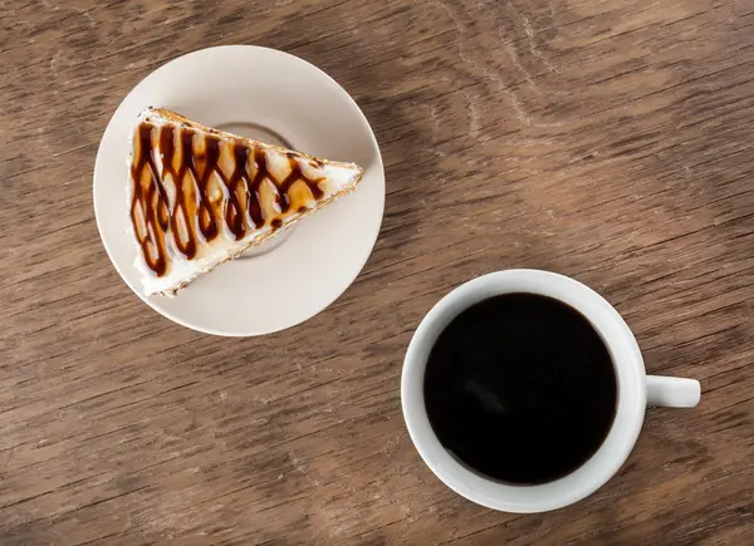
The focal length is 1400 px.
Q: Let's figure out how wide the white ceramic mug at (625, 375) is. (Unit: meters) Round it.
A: 0.10 m
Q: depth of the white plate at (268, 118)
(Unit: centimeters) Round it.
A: 67 cm
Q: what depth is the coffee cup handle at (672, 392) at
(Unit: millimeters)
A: 592 mm
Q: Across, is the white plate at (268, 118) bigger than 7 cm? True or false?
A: true
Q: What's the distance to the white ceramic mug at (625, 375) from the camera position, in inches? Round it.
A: 23 in
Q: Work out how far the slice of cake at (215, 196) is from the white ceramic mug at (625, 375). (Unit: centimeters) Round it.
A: 21 cm
